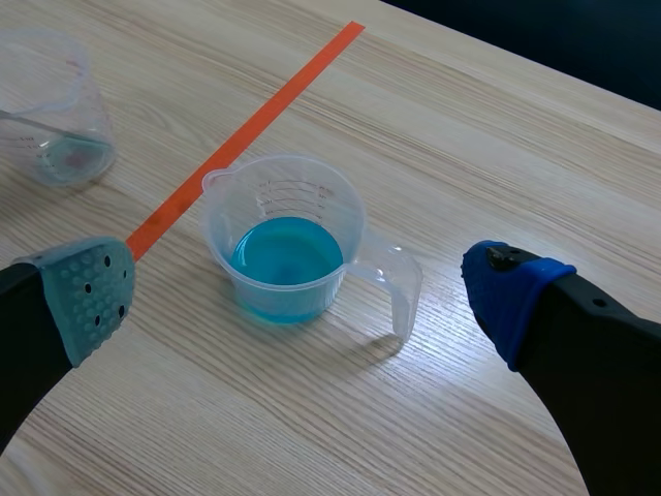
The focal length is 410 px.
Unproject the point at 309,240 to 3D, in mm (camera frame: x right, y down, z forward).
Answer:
(-20, -4, 296)

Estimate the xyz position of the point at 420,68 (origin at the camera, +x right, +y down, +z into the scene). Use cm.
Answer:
(9.5, -20.0, 45.5)

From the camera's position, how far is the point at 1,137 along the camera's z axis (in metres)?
0.266

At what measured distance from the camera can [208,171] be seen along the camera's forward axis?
0.355 m

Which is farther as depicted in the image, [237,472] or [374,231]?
[374,231]

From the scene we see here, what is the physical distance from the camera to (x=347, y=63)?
447 millimetres

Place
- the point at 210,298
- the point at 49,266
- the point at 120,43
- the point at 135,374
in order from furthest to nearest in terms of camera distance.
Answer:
the point at 120,43 → the point at 210,298 → the point at 135,374 → the point at 49,266

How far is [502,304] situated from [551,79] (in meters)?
0.476

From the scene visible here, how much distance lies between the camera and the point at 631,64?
0.467 meters

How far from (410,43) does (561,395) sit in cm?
47.9

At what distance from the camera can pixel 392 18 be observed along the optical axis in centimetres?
49.8

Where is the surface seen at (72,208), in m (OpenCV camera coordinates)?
(-0.214, -0.031, 0.325)

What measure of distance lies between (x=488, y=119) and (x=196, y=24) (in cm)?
34.3

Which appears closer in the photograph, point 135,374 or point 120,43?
point 135,374

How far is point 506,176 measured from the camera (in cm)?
38.6

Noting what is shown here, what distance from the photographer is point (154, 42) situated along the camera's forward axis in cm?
43.5

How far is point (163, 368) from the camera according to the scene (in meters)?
0.270

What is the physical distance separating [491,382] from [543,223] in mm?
160

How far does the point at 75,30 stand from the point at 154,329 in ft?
1.195

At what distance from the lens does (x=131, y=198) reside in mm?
334

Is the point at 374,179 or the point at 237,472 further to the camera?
the point at 374,179

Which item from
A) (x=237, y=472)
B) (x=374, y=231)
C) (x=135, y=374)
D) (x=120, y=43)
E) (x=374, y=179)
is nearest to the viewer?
(x=237, y=472)

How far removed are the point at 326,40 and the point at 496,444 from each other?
434 millimetres
